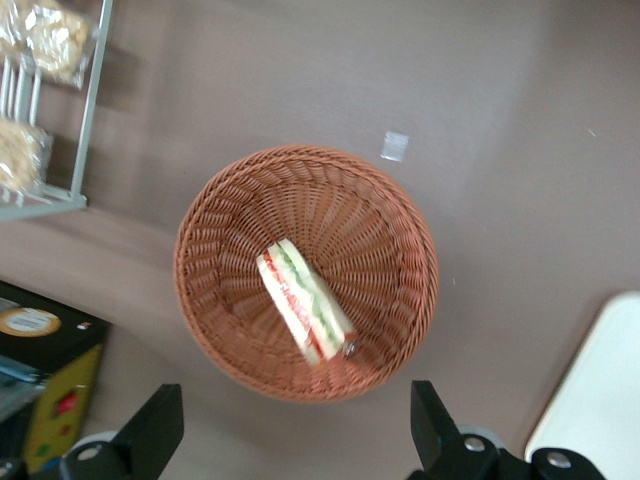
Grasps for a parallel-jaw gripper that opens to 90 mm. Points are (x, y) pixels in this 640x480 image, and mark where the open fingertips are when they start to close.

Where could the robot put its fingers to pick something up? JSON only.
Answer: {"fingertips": [[277, 317], [329, 280]]}

